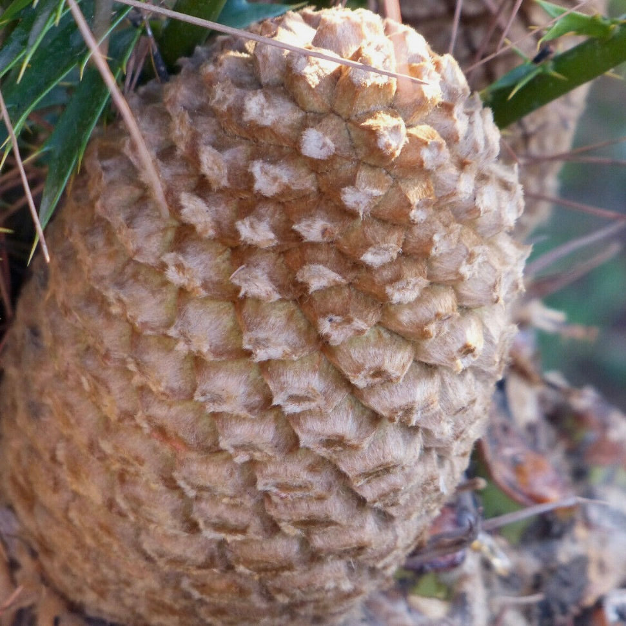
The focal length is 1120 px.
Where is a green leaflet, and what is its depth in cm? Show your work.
Pixel: (80, 121)
Opposite edges: (41, 224), (126, 28)
Size in the image = sqrt((126 - 41)^2 + (224 - 28)^2) = 214 px
Physical size: about 10.0 cm
Depth = focal length * physical size / size in the image = 1120 * 10.0 / 214 = 52.3 cm
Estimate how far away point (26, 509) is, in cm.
58.5
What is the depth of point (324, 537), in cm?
54.0
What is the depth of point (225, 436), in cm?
51.4
